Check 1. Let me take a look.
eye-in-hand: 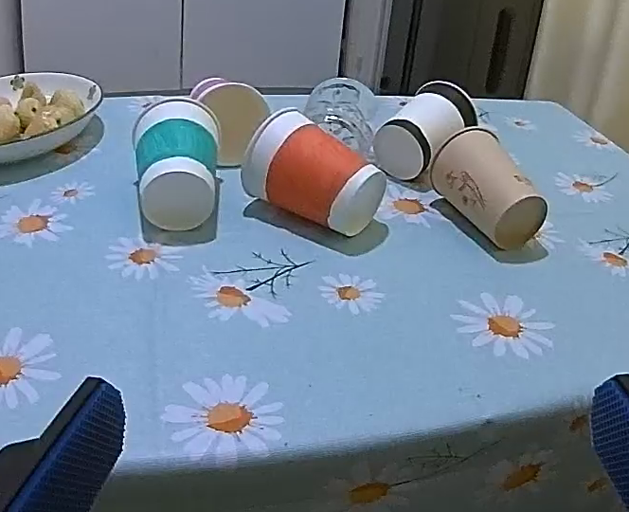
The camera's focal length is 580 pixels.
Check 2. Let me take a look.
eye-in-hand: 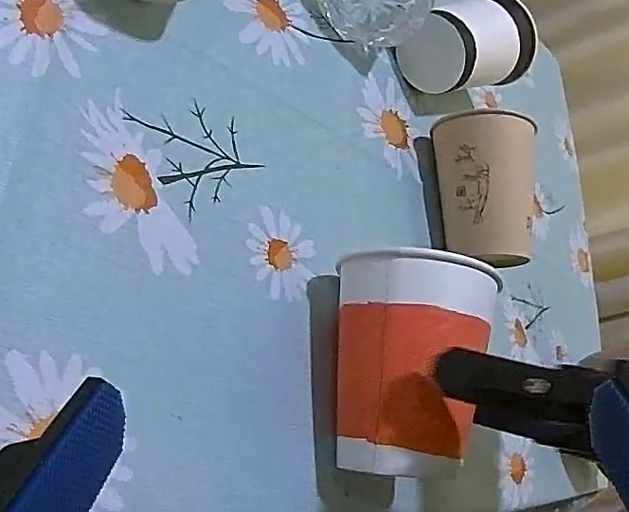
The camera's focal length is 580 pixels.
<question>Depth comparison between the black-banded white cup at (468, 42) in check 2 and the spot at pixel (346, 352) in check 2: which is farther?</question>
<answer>The black-banded white cup at (468, 42) in check 2.</answer>
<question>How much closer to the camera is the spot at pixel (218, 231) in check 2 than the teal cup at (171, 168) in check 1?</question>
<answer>15.9 centimetres.</answer>
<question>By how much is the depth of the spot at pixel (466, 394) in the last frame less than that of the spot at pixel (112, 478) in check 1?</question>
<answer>5.2 centimetres.</answer>
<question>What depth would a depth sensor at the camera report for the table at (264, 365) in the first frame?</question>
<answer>32.4 centimetres.</answer>
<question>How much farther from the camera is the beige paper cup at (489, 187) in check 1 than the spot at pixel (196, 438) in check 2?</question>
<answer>22.0 centimetres.</answer>
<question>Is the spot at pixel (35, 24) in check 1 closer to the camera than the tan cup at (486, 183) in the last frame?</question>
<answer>No.</answer>
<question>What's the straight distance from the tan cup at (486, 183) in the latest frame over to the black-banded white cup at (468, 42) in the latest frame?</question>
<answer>9.1 centimetres.</answer>
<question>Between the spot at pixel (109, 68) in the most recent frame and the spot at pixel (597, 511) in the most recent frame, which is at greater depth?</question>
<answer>The spot at pixel (597, 511) in the most recent frame.</answer>
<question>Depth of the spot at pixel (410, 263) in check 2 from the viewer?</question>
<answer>23.6 centimetres.</answer>
